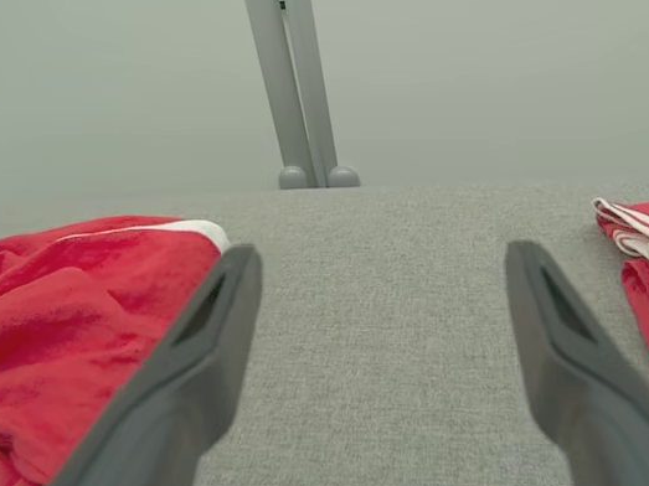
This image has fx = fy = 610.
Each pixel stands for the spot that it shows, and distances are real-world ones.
How far is the point at (169, 154) located from the point at (73, 314)? Round it.
As the crow flies, the point at (169, 154) to the point at (73, 314) is 60 cm.
Range to the point at (640, 29)? Round it.
The depth of the point at (640, 29) is 62 cm.
Give me the depth of the point at (467, 466). Round it.
Measured from the camera, the point at (467, 466) is 24 cm away.
How far does the point at (17, 77) sit from the point at (467, 466)? Round it.
The real-world distance between the point at (467, 466) and the point at (17, 77) is approximately 81 cm.
Guess how far the point at (17, 77) is from the lens. Round it.
The point at (17, 77) lies at roughly 82 cm from the camera.
From where this photo was taken, how far away is the point at (169, 154)? Round it.
Seen from the camera, the point at (169, 154) lies at a depth of 85 cm.
how much behind the point at (73, 314) is the point at (60, 237)
Round it.
Compared with the point at (73, 314), the point at (60, 237) is farther from the lens by 7 cm.
